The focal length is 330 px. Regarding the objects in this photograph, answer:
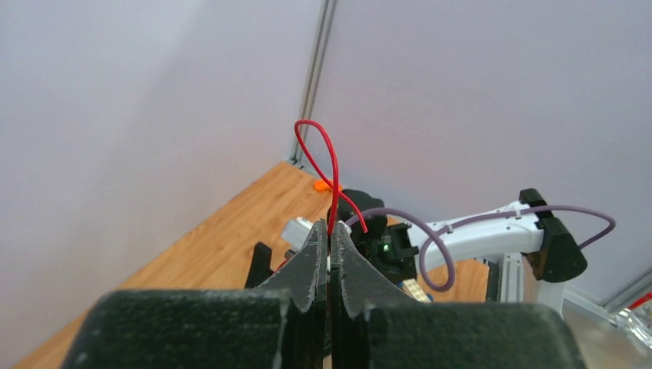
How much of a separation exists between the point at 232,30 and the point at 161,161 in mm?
276

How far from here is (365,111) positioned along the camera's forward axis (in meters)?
0.971

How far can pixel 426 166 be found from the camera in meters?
0.972

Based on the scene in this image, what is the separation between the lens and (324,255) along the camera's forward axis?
0.330ft

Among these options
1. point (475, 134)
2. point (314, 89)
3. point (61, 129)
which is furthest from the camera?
point (314, 89)

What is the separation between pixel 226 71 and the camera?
652 mm

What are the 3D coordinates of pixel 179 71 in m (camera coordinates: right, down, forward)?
(-0.253, -0.192, 0.547)

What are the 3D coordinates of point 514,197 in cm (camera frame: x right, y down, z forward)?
(49.8, 2.8, 90.2)

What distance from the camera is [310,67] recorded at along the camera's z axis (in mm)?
957

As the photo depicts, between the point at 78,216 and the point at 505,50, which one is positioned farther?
the point at 505,50

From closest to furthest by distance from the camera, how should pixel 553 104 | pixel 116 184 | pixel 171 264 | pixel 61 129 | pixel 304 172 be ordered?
pixel 61 129
pixel 116 184
pixel 171 264
pixel 553 104
pixel 304 172

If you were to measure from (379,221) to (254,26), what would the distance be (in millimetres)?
486

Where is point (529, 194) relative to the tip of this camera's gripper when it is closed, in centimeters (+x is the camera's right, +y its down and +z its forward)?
(29.0, -0.8, 33.4)

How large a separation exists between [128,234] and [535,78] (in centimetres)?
91.6

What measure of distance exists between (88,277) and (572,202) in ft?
3.543

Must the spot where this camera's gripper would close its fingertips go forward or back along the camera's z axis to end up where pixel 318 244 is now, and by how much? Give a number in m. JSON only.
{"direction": "back", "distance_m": 0.041}

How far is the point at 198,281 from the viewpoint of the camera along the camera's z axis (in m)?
0.696

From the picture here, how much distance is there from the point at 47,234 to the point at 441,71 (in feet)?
2.787

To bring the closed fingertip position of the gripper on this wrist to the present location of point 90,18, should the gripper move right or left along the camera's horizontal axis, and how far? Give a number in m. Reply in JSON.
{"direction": "left", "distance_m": 0.286}

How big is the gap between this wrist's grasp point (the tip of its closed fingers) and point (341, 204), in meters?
0.281

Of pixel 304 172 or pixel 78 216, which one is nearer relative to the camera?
pixel 78 216

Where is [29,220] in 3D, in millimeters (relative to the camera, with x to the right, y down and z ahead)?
(-400, 43, 434)

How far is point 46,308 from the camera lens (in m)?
0.522

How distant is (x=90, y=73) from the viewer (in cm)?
41.9

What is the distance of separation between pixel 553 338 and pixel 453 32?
0.877 meters

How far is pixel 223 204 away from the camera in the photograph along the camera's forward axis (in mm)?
875

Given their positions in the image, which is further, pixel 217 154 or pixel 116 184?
pixel 217 154
